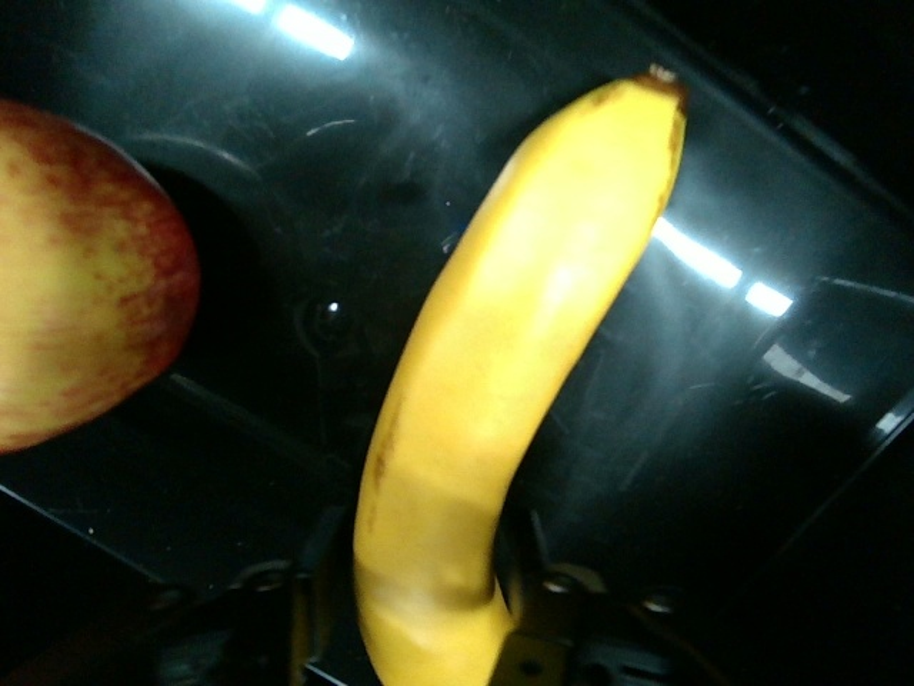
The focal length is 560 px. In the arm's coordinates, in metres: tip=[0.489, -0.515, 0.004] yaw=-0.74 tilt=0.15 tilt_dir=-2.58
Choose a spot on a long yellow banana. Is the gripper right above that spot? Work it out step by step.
Long yellow banana: pixel (544, 257)
Where the gripper would land: (426, 558)
Offset right in the image ~ 0.030 m
Offset up in the image ~ 0.090 m
Image right, in the arm's axes = (cos(yaw), sin(yaw)) = (cos(-0.74), sin(-0.74)) = (0.738, -0.674)
Image up, in the arm's axes = (-sin(yaw), cos(yaw)) = (0.674, 0.738)
Move = offset right * image right + offset up * image up = 0.030 * (0.738, -0.674) + 0.090 * (0.674, 0.738) = (0.083, 0.046) m
Goal = tip + move = (0.489, -0.515) + (0.083, 0.046) = (0.572, -0.469) m
Distance to move = sqrt(0.083**2 + 0.046**2) = 0.095 m
Lined up (within 0.02 m)? 0.095 >= 0.02, so no
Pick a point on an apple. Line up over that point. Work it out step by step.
Apple: pixel (100, 270)
Where the gripper would land: (426, 558)
Offset right in the image ~ -0.053 m
Offset up in the image ~ 0.090 m
Image right, in the arm's axes = (cos(yaw), sin(yaw)) = (cos(-0.74), sin(-0.74)) = (0.738, -0.674)
Image up, in the arm's axes = (-sin(yaw), cos(yaw)) = (0.674, 0.738)
Move = offset right * image right + offset up * image up = -0.053 * (0.738, -0.674) + 0.090 * (0.674, 0.738) = (0.022, 0.102) m
Goal = tip + move = (0.489, -0.515) + (0.022, 0.102) = (0.511, -0.413) m
Distance to move = sqrt(0.022**2 + 0.102**2) = 0.104 m
Lined up before moving (within 0.02 m)? 0.104 >= 0.02, so no
